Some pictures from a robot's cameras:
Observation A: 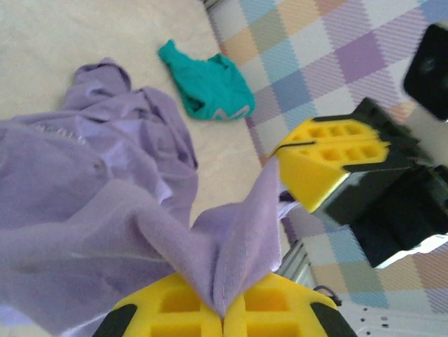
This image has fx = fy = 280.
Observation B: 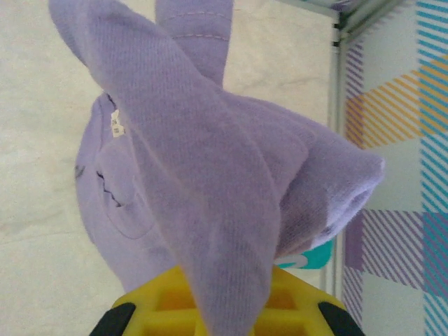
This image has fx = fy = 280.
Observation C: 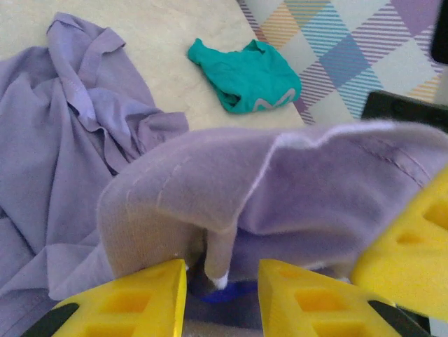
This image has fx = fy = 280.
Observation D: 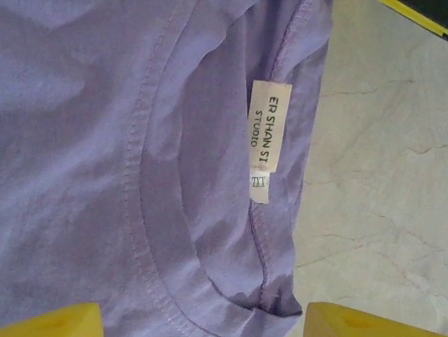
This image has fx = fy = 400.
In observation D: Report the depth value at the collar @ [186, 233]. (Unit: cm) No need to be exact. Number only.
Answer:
18
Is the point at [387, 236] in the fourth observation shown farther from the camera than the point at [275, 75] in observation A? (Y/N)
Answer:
N.
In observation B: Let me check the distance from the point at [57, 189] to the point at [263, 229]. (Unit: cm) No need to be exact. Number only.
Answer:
28
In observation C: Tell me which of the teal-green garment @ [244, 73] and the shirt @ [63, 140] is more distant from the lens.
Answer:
teal-green garment
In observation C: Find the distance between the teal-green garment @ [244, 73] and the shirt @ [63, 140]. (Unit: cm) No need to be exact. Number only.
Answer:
36
